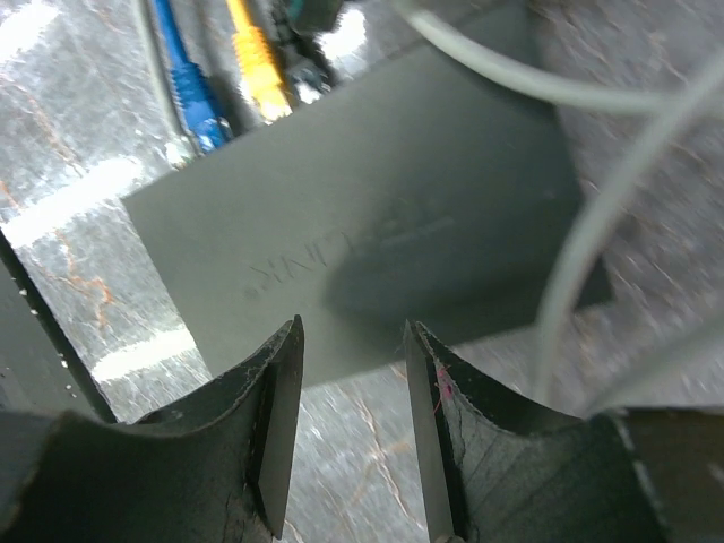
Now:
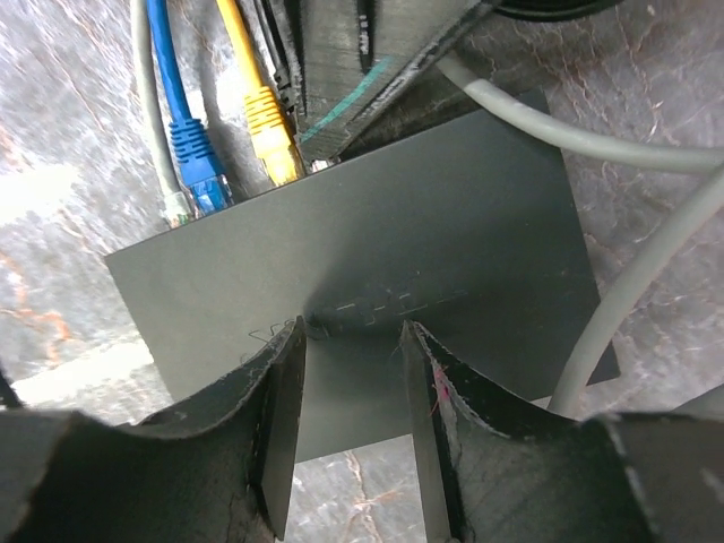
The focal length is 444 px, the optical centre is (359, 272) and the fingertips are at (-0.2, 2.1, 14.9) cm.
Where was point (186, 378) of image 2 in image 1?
[210, 328]
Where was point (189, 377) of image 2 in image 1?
[212, 327]
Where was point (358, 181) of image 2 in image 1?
[344, 116]
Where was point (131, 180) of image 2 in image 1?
[152, 154]
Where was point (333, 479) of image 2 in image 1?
[348, 429]
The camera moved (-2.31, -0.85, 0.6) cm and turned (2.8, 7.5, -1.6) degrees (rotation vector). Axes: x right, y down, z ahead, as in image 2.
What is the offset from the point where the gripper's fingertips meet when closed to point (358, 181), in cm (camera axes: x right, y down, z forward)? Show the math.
In image 1: (344, 116)
Lens distortion: small
With the camera's turn undone = (344, 116) rotated by (-2.8, -7.5, 1.6) degrees = (290, 137)
Shift in x = 290 − 358 = -68 px
Pixels from centre = 290 − 359 = -69 px
Depth = (focal length × move right − pixels from centre × move ahead) / shift = (444 × (-2.31) − (-69) × 0.6) / (-68) = (-1025.64 − (-41.4)) / (-68) = -984.24 / (-68) = 14.5 cm
Right of the camera = (x − centre x) × depth / focal length = (358 − 359) × 14.5 / 444 = 0.0 cm
Down from the camera = (y − centre y) × depth / focal length = (181 − 272) × 14.5 / 444 = -3.0 cm
Offset = (right, down, depth) − fingertips = (0.0, -3.0, 14.5) − (-0.2, 2.1, 14.9) = (0.2, -5.1, -0.4) cm
If I closed now, would that point be between the fingertips? no
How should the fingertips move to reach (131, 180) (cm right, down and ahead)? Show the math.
In image 1: (152, 154)
Lens distortion: small
With the camera's turn undone = (152, 154) rotated by (-2.8, -7.5, 1.6) degrees = (83, 162)
Shift in x = 83 − 131 = -48 px
Pixels from centre = 83 − 359 = -276 px
Depth = (focal length × move right − pixels from centre × move ahead) / shift = (444 × (-2.31) − (-276) × 0.6) / (-48) = (-1025.64 − (-165.6)) / (-48) = -860.04 / (-48) = 17.9 cm
Right of the camera ≈ -9.3 cm
Down from the camera ≈ -3.8 cm
Offset = (right, down, depth) − fingertips = (-9.3, -3.8, 17.9) − (-0.2, 2.1, 14.9) = (-9.1, -5.9, 3.0) cm
If I closed now, would that point be between the fingertips? no
